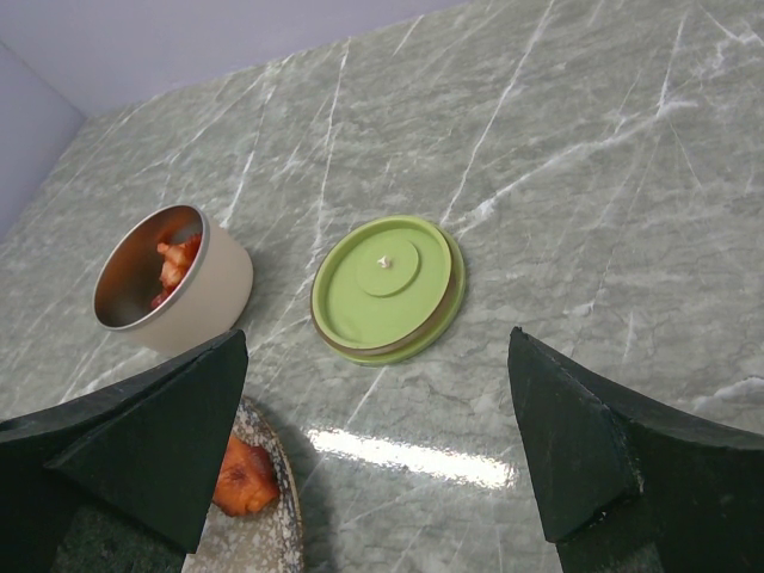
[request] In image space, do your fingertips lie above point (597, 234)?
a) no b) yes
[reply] a
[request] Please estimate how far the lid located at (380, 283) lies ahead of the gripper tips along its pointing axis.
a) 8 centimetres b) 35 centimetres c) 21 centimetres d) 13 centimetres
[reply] d
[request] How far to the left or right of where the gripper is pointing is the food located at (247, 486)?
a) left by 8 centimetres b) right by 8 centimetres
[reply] a
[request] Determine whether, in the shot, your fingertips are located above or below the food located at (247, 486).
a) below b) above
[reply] b
